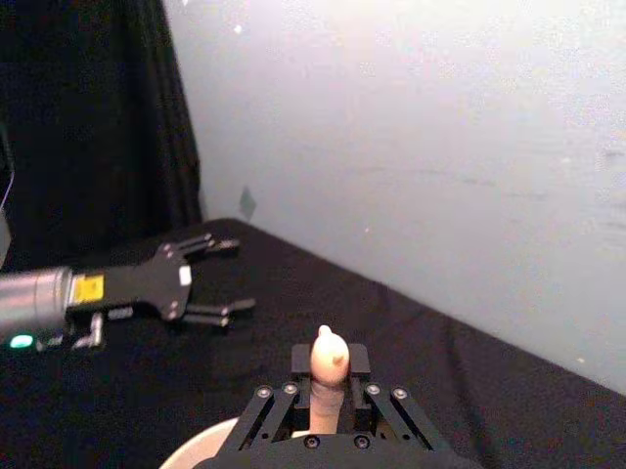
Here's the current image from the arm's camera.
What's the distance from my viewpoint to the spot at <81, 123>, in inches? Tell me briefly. The camera is 32.7 in from the spot at <81, 123>.
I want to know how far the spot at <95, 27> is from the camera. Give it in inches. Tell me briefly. It's about 31.4 in away.
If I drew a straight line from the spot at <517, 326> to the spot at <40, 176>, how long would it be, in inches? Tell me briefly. About 36.2 in.
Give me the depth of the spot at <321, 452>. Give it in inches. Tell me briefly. 3.7 in or so.
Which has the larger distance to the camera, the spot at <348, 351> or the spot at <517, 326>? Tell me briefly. The spot at <517, 326> is the farther one.
